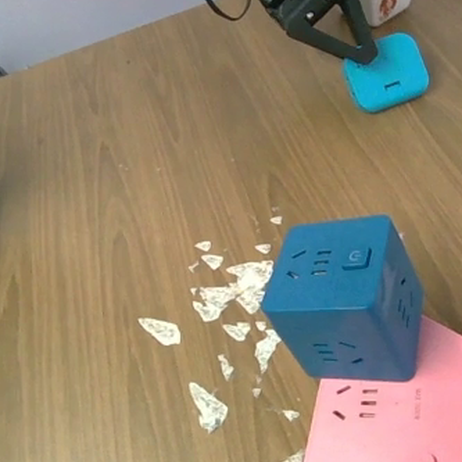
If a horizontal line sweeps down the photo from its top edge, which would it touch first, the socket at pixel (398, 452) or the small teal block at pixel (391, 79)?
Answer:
the small teal block
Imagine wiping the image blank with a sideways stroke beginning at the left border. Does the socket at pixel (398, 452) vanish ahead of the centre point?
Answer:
no
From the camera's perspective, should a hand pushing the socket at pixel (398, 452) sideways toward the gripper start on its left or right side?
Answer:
right
